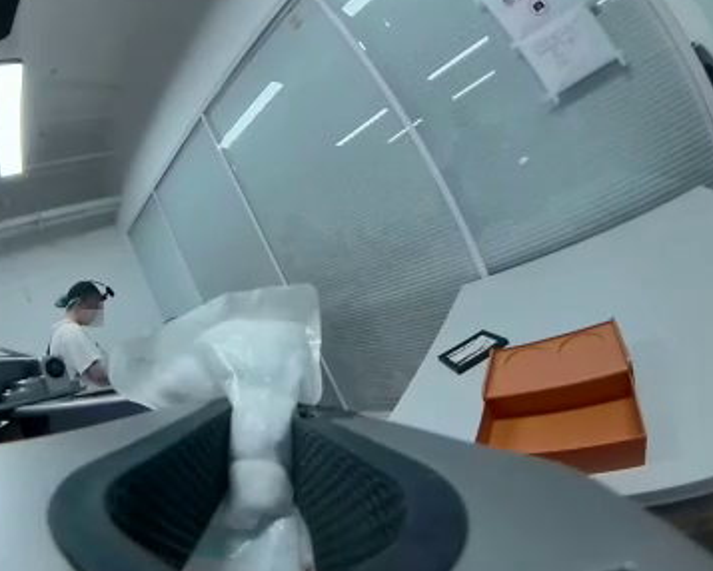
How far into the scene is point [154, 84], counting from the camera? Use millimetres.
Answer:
Roughly 1742 mm.
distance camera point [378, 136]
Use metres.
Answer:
Roughly 1.297 m.
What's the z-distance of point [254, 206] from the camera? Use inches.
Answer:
Roughly 69.6 in.
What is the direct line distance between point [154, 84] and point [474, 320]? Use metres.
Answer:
Roughly 2.710 m.
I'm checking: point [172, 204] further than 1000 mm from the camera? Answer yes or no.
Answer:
Yes.
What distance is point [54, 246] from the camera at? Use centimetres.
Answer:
Roughly 223.6 cm.
